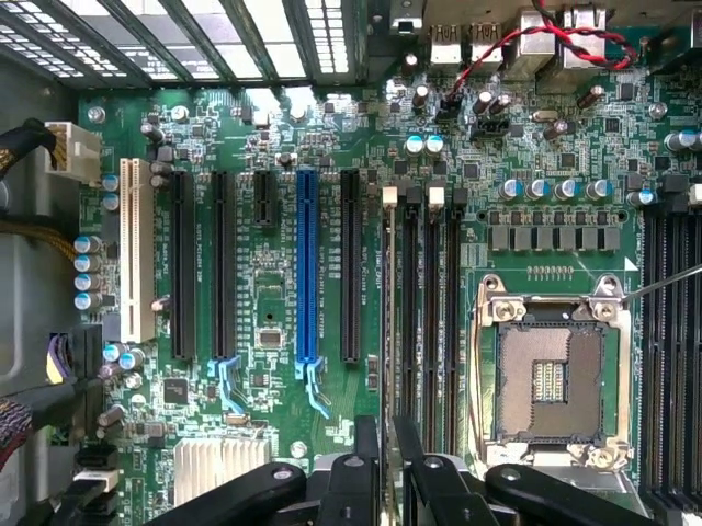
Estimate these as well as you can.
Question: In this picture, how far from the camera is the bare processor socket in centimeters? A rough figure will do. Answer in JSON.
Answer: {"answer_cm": 21}

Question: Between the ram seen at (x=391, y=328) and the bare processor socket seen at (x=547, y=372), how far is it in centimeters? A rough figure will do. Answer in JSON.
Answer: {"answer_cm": 8}

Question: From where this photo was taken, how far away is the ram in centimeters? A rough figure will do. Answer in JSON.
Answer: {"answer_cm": 20}

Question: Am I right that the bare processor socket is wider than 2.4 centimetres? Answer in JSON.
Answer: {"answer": true}

